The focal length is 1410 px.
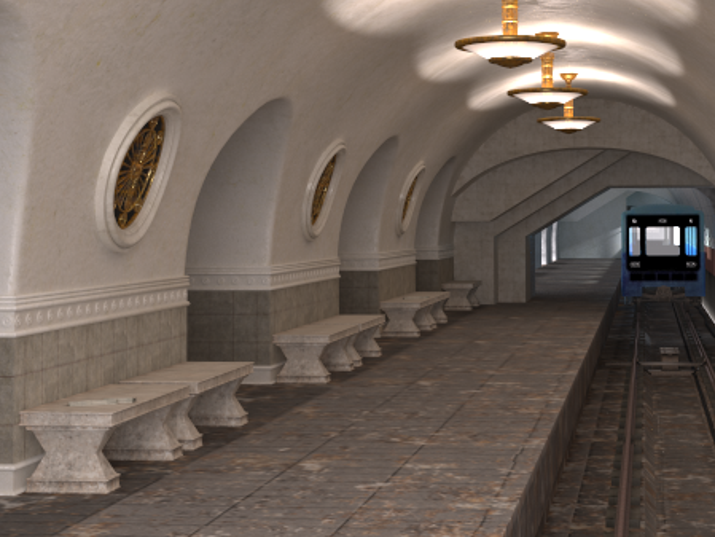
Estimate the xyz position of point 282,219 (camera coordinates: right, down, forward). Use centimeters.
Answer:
(-79, -53, 1523)

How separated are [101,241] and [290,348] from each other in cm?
494

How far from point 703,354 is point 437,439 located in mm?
16853

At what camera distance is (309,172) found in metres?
15.8

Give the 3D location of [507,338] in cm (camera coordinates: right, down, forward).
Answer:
(215, 100, 2028)

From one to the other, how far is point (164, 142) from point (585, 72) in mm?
12048

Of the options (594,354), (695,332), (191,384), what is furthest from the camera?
(695,332)

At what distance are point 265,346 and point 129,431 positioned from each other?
466 centimetres

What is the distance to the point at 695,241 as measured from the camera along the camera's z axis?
36.1 meters

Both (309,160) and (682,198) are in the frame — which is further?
(682,198)

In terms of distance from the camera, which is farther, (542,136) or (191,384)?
(542,136)

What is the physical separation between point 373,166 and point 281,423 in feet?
28.8

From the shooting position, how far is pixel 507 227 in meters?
28.6

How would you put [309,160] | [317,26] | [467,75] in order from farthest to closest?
[467,75] > [309,160] > [317,26]

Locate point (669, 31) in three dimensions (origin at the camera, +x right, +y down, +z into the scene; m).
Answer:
(3.23, -2.45, 14.29)

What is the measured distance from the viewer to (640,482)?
575 inches

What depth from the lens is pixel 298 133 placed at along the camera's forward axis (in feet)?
47.8

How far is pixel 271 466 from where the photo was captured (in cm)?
995

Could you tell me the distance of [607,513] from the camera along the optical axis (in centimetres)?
1269

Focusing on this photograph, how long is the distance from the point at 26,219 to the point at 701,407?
46.6 ft

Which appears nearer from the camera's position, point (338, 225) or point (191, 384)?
point (191, 384)

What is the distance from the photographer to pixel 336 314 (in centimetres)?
1808

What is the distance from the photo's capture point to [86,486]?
9096 mm
